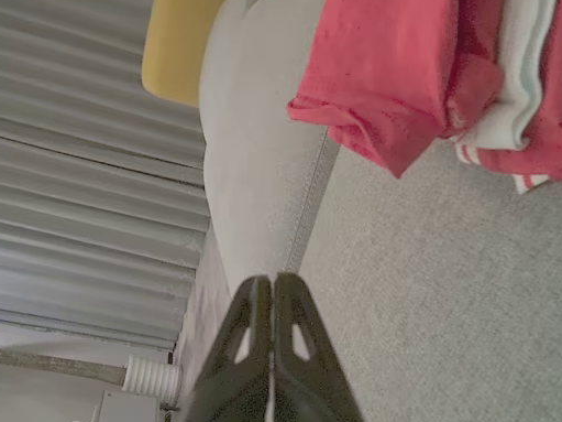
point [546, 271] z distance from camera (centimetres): 17
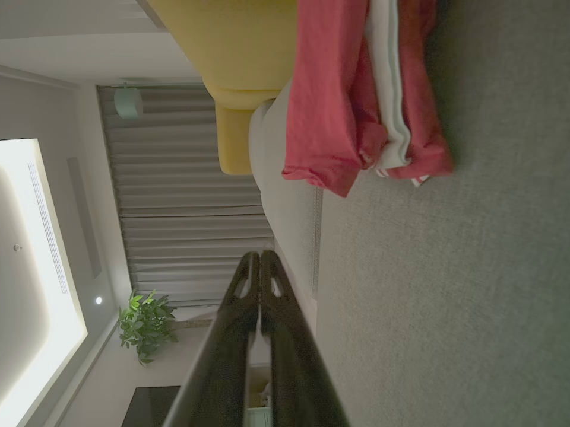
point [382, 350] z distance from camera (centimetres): 22
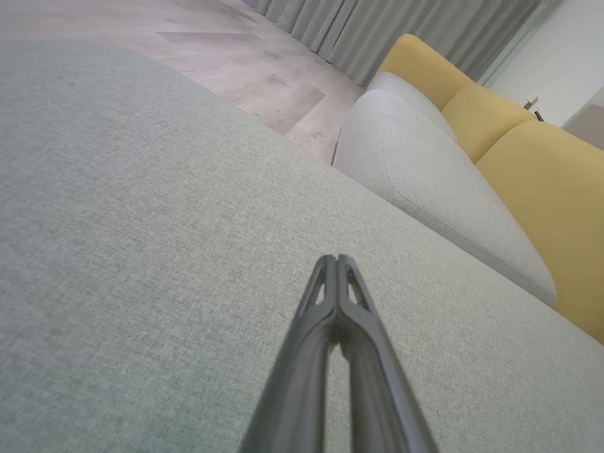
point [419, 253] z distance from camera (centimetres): 31
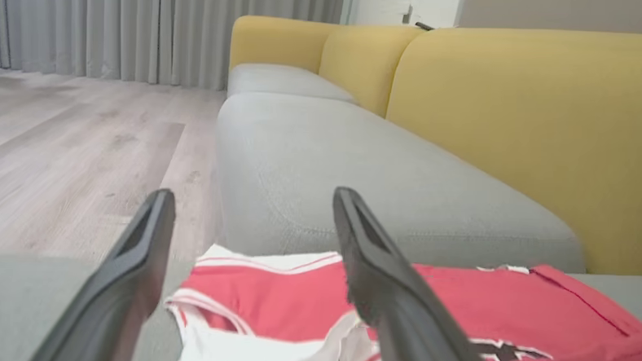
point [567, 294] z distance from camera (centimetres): 43
